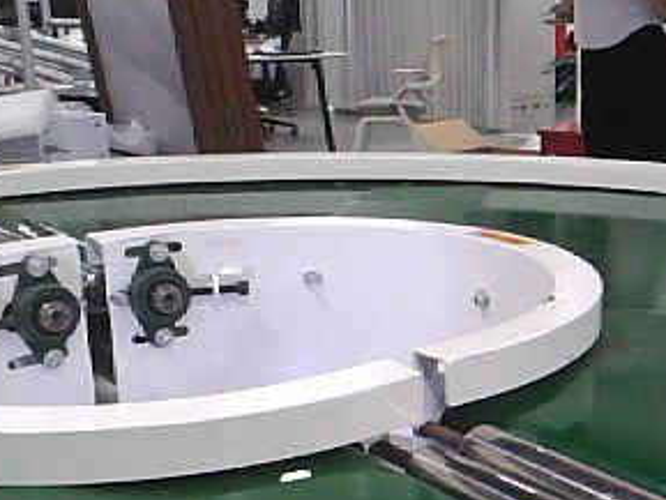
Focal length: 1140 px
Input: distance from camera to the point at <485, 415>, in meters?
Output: Close to 0.732 m.
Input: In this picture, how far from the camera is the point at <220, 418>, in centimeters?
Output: Close to 63.6 cm.
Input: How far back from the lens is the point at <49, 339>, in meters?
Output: The camera is 1.079 m from the point at <49, 339>.
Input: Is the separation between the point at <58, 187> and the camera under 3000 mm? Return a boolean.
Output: True
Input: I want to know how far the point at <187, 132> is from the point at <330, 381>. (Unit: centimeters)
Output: 152.2 cm
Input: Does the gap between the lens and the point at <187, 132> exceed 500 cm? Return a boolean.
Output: False
